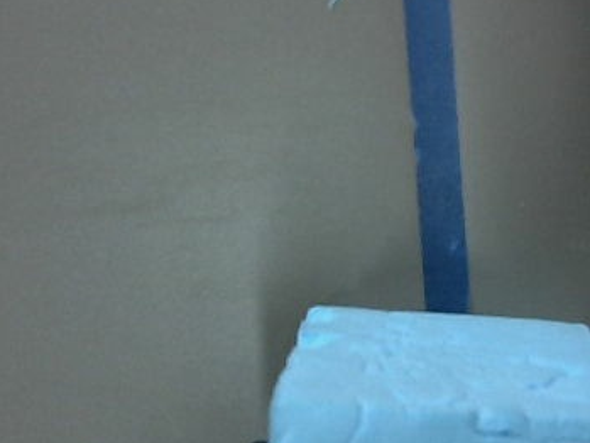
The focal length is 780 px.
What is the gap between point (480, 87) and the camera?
0.17m

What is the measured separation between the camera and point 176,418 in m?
0.19

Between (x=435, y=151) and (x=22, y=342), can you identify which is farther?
(x=22, y=342)

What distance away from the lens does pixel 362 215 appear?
17.3 cm

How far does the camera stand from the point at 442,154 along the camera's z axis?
0.17 metres

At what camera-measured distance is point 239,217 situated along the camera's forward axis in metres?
0.18

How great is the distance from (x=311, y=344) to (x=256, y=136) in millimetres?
52

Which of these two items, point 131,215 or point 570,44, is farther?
point 131,215

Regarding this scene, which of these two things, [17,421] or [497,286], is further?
[17,421]

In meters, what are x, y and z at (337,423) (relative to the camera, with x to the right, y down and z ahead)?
(0.007, 0.031, 0.121)

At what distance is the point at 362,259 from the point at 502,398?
0.06 metres

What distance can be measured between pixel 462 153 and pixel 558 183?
2.2cm

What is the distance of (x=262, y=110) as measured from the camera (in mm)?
173

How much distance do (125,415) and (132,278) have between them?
0.106ft

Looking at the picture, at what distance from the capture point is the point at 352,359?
5.40 inches

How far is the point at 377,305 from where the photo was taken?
0.575 feet

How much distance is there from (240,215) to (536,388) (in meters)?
0.08

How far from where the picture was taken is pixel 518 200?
0.17m

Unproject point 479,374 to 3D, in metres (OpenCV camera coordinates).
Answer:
(0.031, 0.026, 0.132)

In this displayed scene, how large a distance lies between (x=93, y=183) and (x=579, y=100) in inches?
4.27

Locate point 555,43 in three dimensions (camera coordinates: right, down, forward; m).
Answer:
(0.055, -0.038, 0.161)
